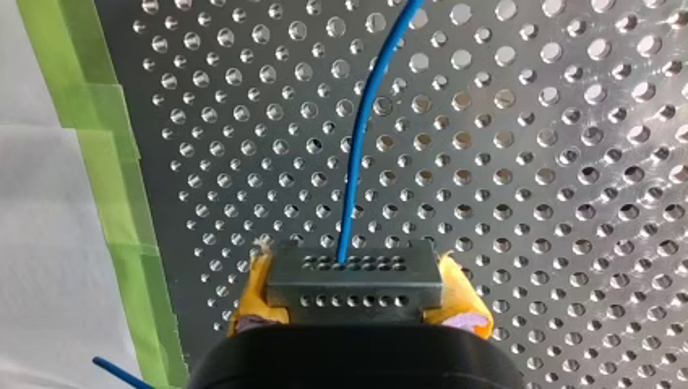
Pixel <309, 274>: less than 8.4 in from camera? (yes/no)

Yes.

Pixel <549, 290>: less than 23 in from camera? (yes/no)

Yes.

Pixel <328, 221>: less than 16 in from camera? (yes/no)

Yes.

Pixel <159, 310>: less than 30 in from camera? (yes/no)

Yes.

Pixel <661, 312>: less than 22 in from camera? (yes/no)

Yes.

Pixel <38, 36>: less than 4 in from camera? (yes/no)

No.

